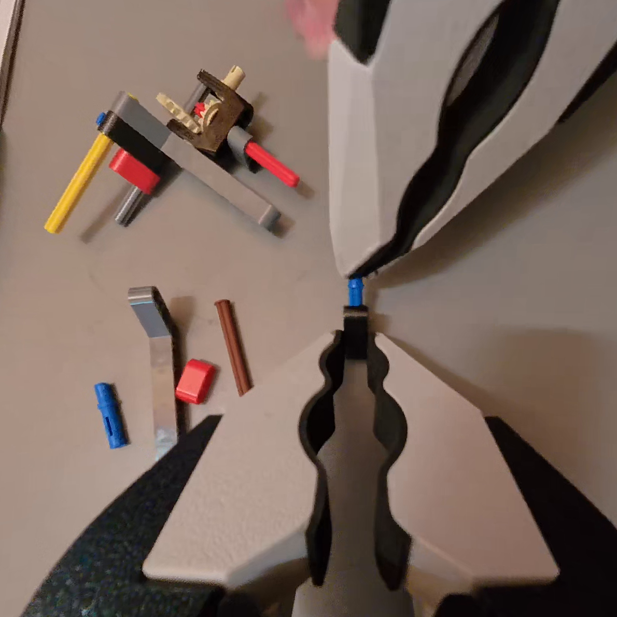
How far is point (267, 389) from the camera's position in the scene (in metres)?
0.104

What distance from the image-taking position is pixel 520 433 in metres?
0.136

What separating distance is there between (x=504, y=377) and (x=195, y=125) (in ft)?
0.468

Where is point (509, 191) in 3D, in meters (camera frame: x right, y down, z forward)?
(0.078, -0.042, 0.163)

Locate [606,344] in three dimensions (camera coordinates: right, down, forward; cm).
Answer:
(10.9, 1.4, 14.1)

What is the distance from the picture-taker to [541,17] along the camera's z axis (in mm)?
93

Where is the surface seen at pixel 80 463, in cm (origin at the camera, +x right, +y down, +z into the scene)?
(-8.2, 5.9, 15.3)

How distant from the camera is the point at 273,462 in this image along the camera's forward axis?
0.081 meters

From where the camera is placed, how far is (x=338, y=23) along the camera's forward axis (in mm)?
91

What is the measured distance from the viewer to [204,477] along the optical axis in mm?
78

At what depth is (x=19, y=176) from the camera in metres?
0.191

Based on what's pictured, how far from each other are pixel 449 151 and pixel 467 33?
1.19 inches

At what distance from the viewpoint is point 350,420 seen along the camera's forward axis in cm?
14.5

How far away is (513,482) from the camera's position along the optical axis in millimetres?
71
